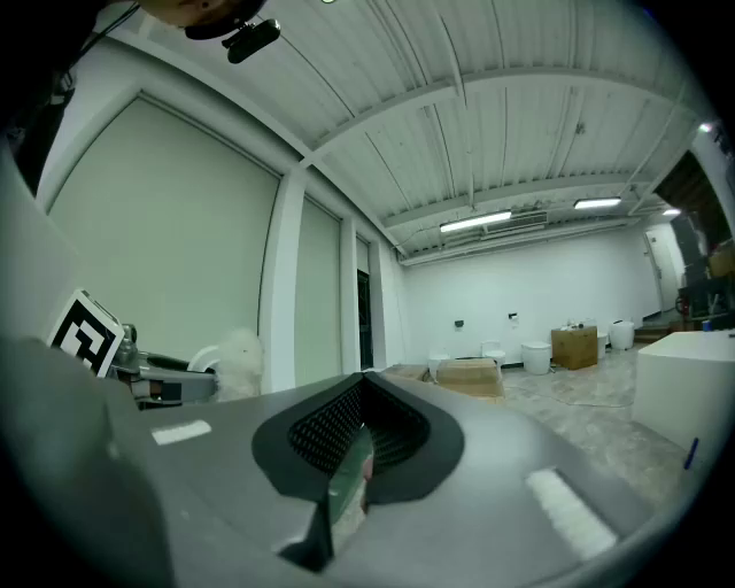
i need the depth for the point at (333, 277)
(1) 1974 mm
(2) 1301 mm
1

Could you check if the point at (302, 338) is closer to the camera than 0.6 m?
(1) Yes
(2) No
2

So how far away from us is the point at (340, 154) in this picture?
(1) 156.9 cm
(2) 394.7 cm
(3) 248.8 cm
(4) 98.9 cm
1

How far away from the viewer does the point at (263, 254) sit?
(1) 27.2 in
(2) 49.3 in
2

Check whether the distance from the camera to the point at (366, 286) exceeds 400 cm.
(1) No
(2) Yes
1

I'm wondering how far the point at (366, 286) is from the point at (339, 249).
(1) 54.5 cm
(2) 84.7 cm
2

